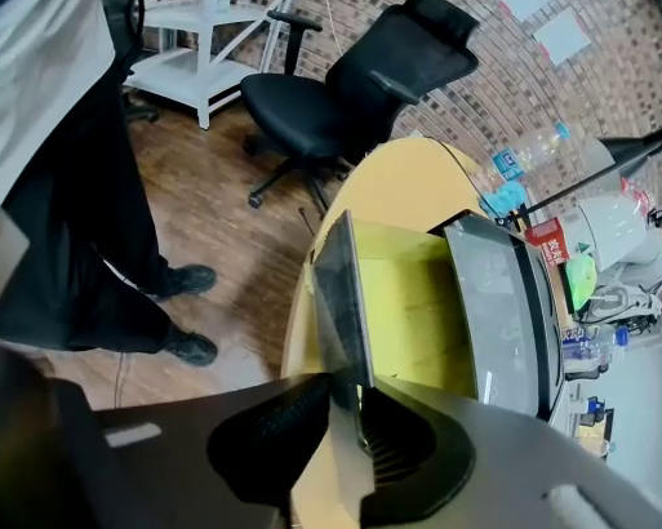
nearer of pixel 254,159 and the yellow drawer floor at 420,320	the yellow drawer floor at 420,320
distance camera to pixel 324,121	25.5 in
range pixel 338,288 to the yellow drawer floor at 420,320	3.7 in
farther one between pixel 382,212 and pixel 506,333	pixel 382,212
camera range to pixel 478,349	3.6 in
